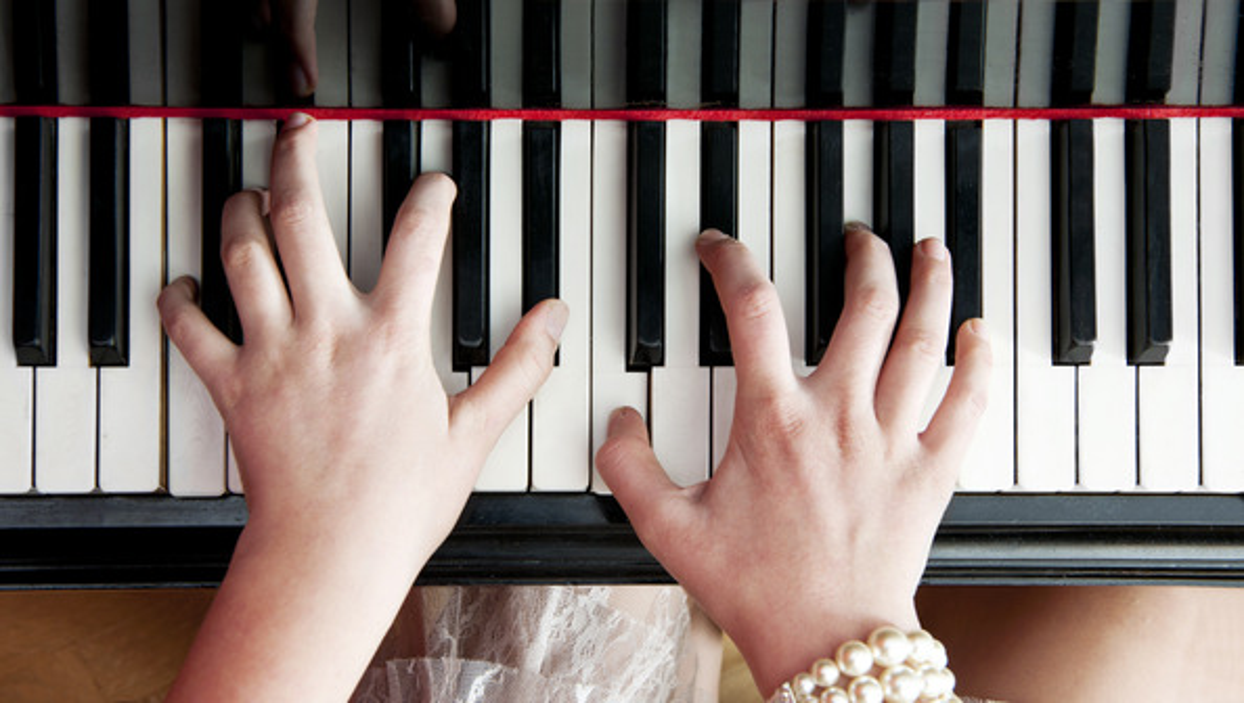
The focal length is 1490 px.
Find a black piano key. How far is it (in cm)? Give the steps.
Position in the image: (34, 241)
Opposite edges: (34, 118), (34, 365)
Size in the image = 365 - 118 = 247 px
Physical size ≈ 9.4 cm
Distance = focal length · physical size / size in the image = 1490 · 9.4 / 247 = 56.7 cm
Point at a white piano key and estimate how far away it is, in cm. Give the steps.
Position in the image: (74, 360)
Opposite edges: (61, 490), (74, 118)
Size in the image = √((74 - 61)² + (490 - 118)²) = 372 px
Physical size ≈ 14.4 cm
Distance = focal length · physical size / size in the image = 1490 · 14.4 / 372 = 57.7 cm
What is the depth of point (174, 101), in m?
0.568
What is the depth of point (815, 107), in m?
0.578
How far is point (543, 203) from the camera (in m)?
0.575
